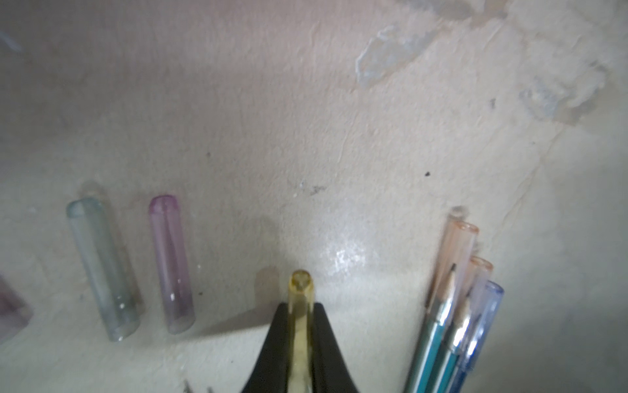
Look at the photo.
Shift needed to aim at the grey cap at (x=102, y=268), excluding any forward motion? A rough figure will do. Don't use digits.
Left by seven centimetres and up by three centimetres
